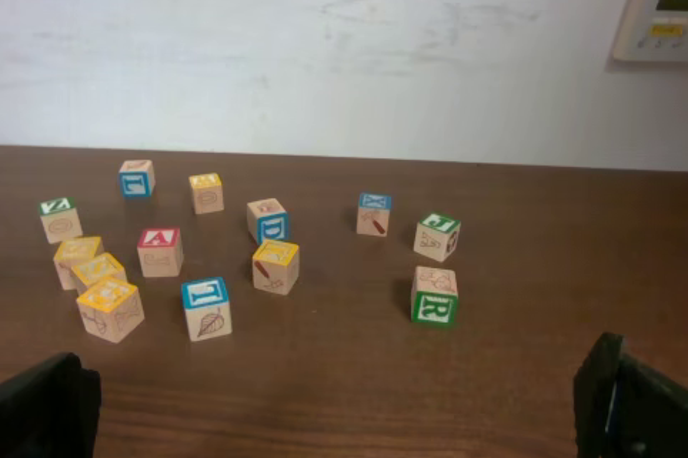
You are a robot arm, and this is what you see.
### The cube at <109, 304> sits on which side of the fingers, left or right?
left

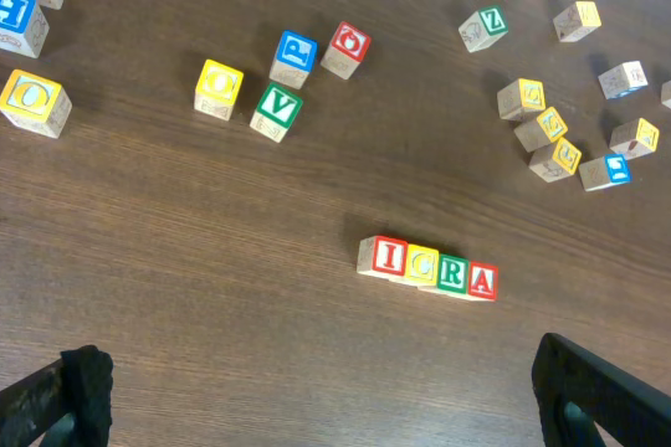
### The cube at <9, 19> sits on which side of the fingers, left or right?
left

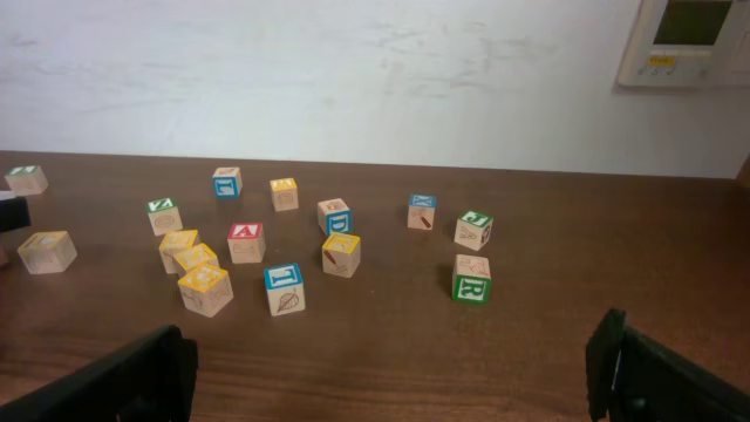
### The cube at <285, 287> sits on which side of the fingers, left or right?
left

